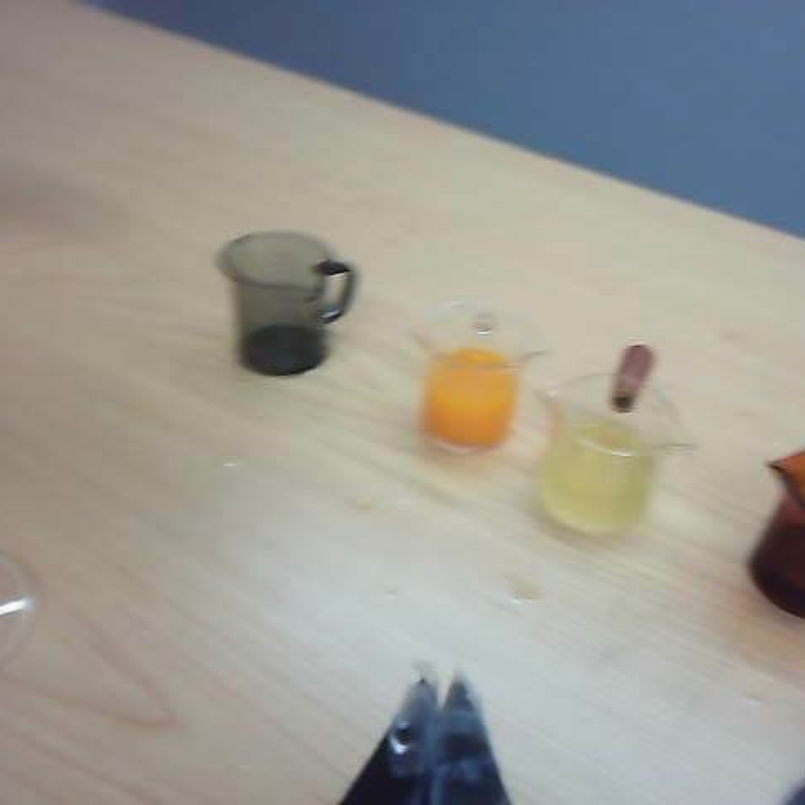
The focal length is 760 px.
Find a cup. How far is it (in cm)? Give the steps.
Pixel: (279, 272)
Endpoints: (279, 232), (310, 368)
Size in the image = √((310 - 279)² + (368 - 232)²) = 139 px
Physical size ≈ 7.9 cm
Depth = focal length · physical size / size in the image = 760 · 7.9 / 139 = 43.2 cm
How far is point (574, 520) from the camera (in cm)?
37.5
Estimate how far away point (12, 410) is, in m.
0.385
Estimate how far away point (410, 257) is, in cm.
55.5
